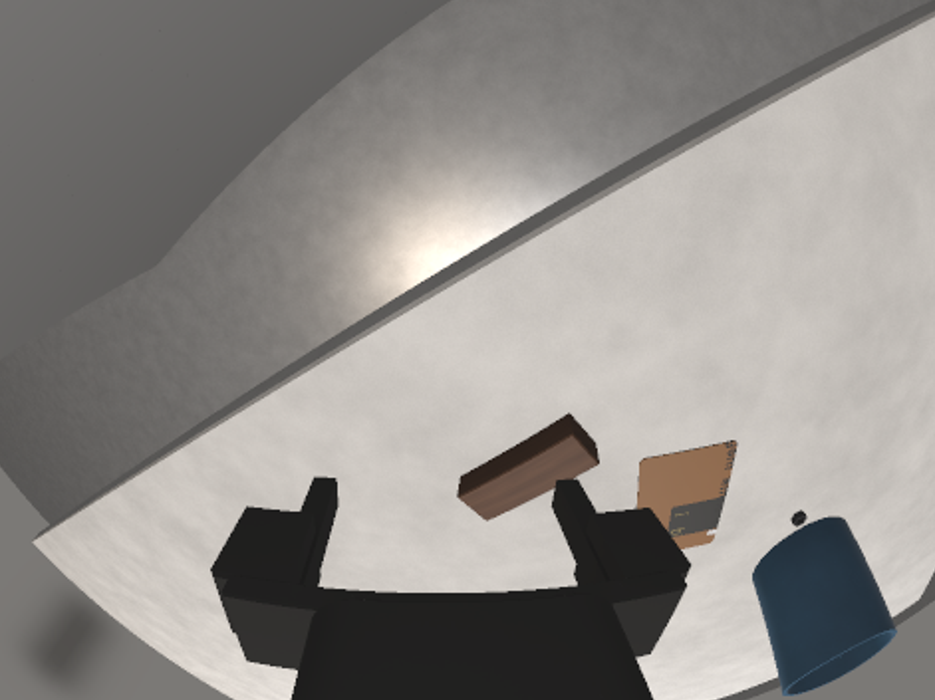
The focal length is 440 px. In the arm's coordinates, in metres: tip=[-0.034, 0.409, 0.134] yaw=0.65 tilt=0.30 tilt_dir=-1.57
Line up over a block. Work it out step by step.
Block: at (529, 468)
Going straight down, the gripper lands at: (471, 365)
Error right in the image ≈ 0.031 m
Error up in the image ≈ -0.041 m
Image right, in the arm's axes = (cos(yaw), sin(yaw)) = (cos(0.65), sin(0.65)) = (0.796, 0.605)
Image up, in the arm's axes = (-sin(yaw), cos(yaw)) = (-0.605, 0.796)
Move = error right × image right + error up × image up = 0.031 × (0.796, 0.605) + (-0.041) × (-0.605, 0.796) = (0.049, -0.014) m
Target = tip + move = (-0.034, 0.409) + (0.049, -0.014) = (0.015, 0.395) m
Length of the move = √(0.049² + (-0.014)²) = 0.051 m
Lined up before moving (within 0.02 m)? 0.051 ≥ 0.02, so no
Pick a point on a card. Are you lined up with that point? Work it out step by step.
Card: at (687, 490)
Going straight down, the gripper lands at: (471, 365)
Error right in the image ≈ 0.124 m
Error up in the image ≈ -0.063 m
Image right, in the arm's axes = (cos(yaw), sin(yaw)) = (cos(0.65), sin(0.65)) = (0.796, 0.605)
Image up, in the arm's axes = (-sin(yaw), cos(yaw)) = (-0.605, 0.796)
Move = error right × image right + error up × image up = 0.124 × (0.796, 0.605) + (-0.063) × (-0.605, 0.796) = (0.137, 0.025) m
Target = tip + move = (-0.034, 0.409) + (0.137, 0.025) = (0.103, 0.434) m
Length of the move = √(0.137² + 0.025²) = 0.139 m
Lined up (within 0.02 m)? 0.139 ≥ 0.02, so no
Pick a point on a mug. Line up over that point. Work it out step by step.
Mug: at (806, 595)
Going straight down, the gripper lands at: (471, 365)
Error right in the image ≈ 0.228 m
Error up in the image ≈ -0.110 m
Image right, in the arm's axes = (cos(yaw), sin(yaw)) = (cos(0.65), sin(0.65)) = (0.796, 0.605)
Image up, in the arm's axes = (-sin(yaw), cos(yaw)) = (-0.605, 0.796)
Move = error right × image right + error up × image up = 0.228 × (0.796, 0.605) + (-0.110) × (-0.605, 0.796) = (0.248, 0.050) m
Target = tip + move = (-0.034, 0.409) + (0.248, 0.050) = (0.214, 0.459) m
Length of the move = √(0.248² + 0.050²) = 0.253 m
Lined up before moving (within 0.02 m)? 0.253 ≥ 0.02, so no
